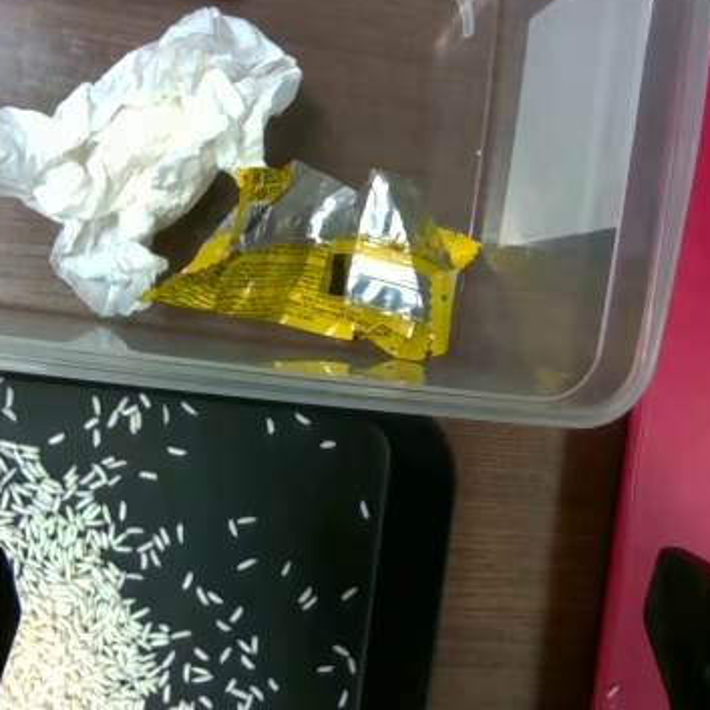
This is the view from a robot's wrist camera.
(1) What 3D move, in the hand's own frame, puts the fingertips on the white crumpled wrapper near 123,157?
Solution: left by 6.2 cm; up by 3.9 cm; forward by 12.6 cm
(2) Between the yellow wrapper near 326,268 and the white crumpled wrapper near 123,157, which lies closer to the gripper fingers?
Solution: yellow wrapper
